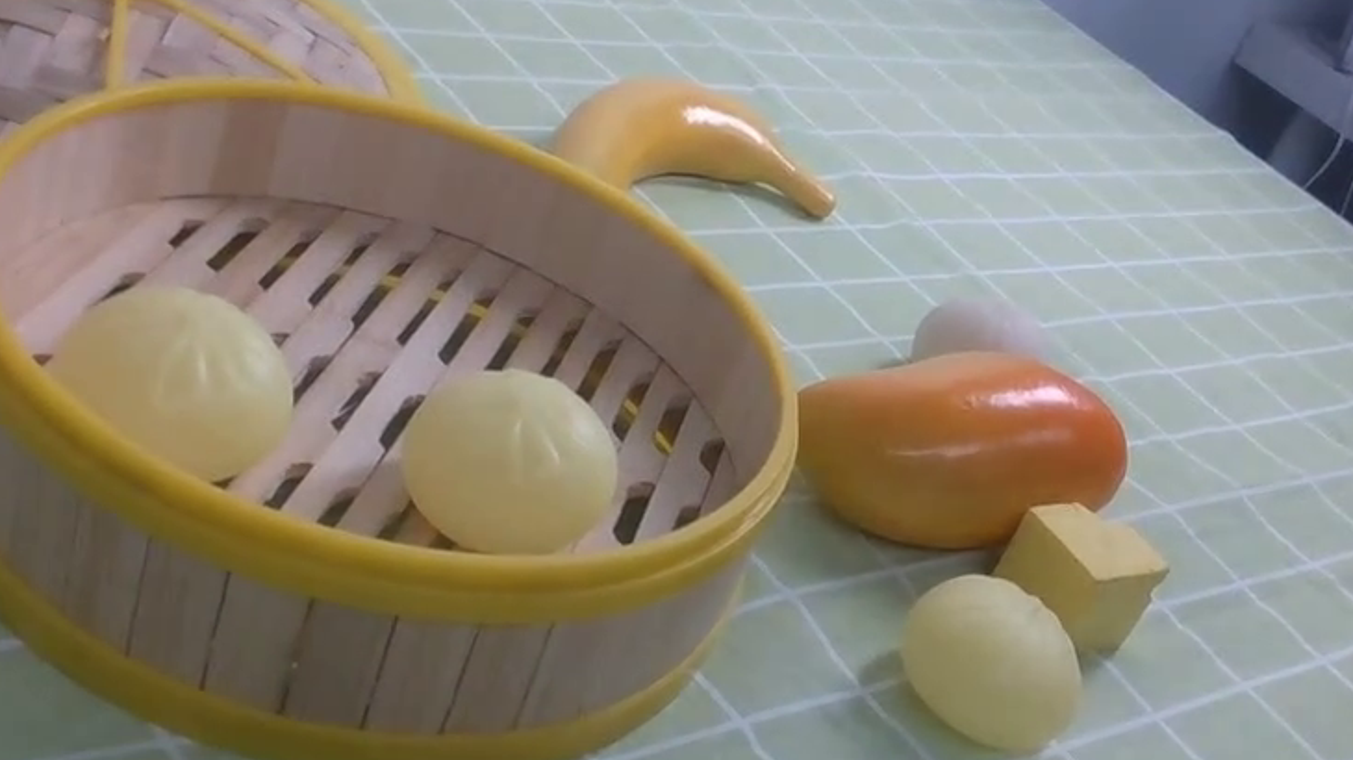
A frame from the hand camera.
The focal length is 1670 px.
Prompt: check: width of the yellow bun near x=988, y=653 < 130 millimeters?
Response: Yes.

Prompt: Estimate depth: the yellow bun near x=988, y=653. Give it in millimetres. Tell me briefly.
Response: Approximately 473 millimeters.

